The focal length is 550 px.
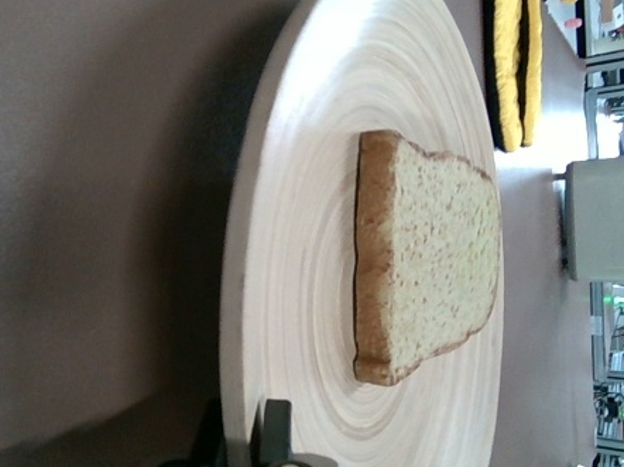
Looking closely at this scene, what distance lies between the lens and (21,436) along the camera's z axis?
13.1 cm

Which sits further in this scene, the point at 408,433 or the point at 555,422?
the point at 555,422

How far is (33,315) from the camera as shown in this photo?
13.5 cm

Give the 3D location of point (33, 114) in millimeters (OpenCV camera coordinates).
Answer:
(-72, -31, 138)

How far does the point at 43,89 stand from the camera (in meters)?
0.141

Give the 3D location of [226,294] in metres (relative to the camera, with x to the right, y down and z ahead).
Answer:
(-0.022, 0.015, 0.138)

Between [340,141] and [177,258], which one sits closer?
[177,258]

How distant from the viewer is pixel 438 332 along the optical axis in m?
0.294

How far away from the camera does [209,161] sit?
198 mm

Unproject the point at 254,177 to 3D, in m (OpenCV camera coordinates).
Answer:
(-0.015, -0.015, 0.143)

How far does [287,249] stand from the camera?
8.00 inches

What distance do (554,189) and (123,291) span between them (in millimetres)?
1027

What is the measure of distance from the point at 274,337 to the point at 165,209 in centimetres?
6.0

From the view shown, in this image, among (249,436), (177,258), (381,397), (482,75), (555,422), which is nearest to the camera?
(249,436)

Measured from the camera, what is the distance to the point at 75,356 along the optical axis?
0.146 metres

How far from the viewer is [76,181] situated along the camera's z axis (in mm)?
149

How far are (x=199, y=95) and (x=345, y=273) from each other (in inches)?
4.06

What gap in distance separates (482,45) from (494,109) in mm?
66

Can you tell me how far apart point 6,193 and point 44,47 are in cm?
4.1

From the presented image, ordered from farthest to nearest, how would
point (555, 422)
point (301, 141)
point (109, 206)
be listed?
point (555, 422), point (301, 141), point (109, 206)

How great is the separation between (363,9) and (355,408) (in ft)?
0.578

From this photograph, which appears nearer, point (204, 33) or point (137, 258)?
point (137, 258)

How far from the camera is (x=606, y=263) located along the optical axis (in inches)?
42.91
